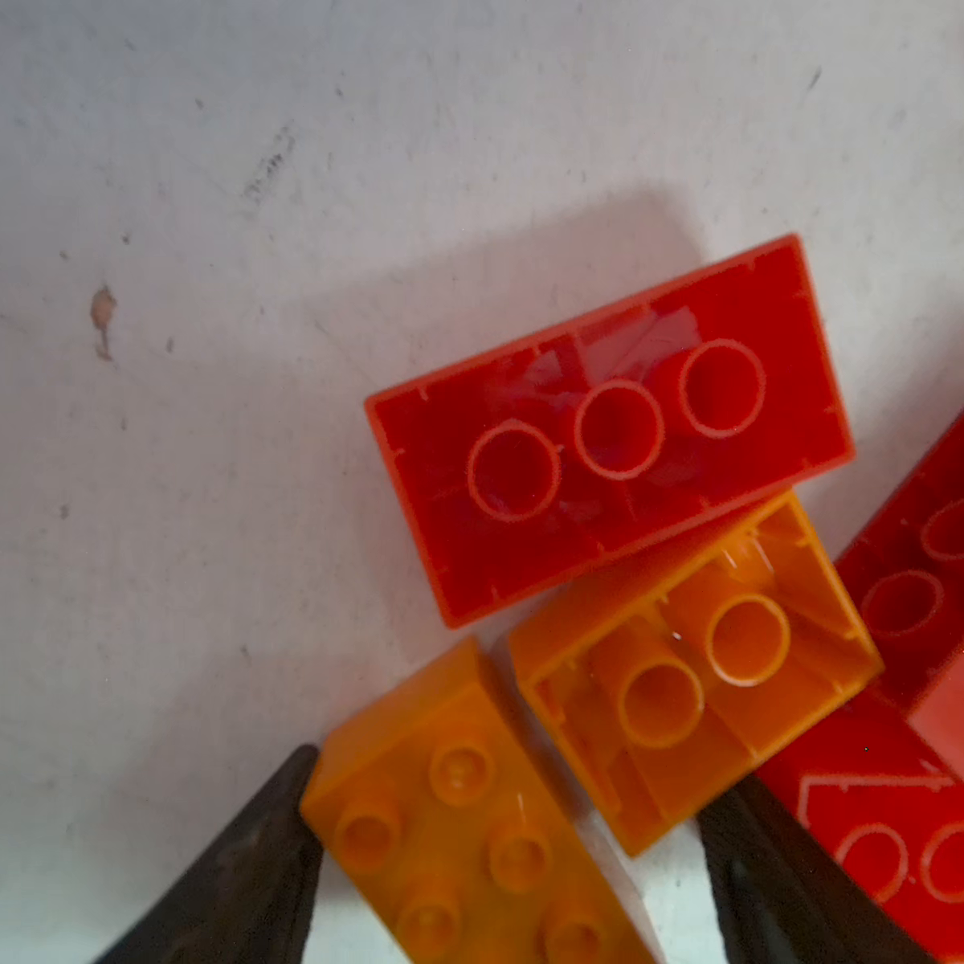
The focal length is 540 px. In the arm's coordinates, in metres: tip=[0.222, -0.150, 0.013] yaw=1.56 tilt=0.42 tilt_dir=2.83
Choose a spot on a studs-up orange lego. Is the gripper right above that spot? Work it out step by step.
Studs-up orange lego: pixel (471, 826)
Where the gripper would land: (509, 785)
Offset right in the picture ≈ -0.007 m
Offset up in the picture ≈ 0.005 m (measured parallel to the ground, though from here the point appears below the landing spot)
Picture right, in the arm's axes = (cos(yaw), sin(yaw)) = (cos(1.56), sin(1.56)) = (0.011, 1.000)
Picture up, in the arm's axes = (-sin(yaw), cos(yaw)) = (-1.000, 0.011)
Move = offset right * picture right + offset up * picture up = -0.007 * (0.011, 1.000) + 0.005 * (-1.000, 0.011) = (-0.005, -0.007) m
Target = tip + move = (0.222, -0.150) + (-0.005, -0.007) = (0.217, -0.157) m
Distance to move = sqrt((-0.005)^2 + (-0.007)^2) = 0.009 m
Lined up (within 0.02 m)? 0.009 < 0.02, so yes
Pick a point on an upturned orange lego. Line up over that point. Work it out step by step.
Upturned orange lego: pixel (688, 667)
Where the gripper would land: (509, 785)
Offset right in the picture ≈ 0.026 m
Offset up in the picture ≈ 0.024 m
Picture right, in the arm's axes = (cos(yaw), sin(yaw)) = (cos(1.56), sin(1.56)) = (0.011, 1.000)
Picture up, in the arm's axes = (-sin(yaw), cos(yaw)) = (-1.000, 0.011)
Move = offset right * picture right + offset up * picture up = 0.026 * (0.011, 1.000) + 0.024 * (-1.000, 0.011) = (-0.024, 0.026) m
Target = tip + move = (0.222, -0.150) + (-0.024, 0.026) = (0.198, -0.124) m
Distance to move = sqrt((-0.024)^2 + 0.026^2) = 0.035 m
Lined up before moving (within 0.02 m)? 0.035 >= 0.02, so no
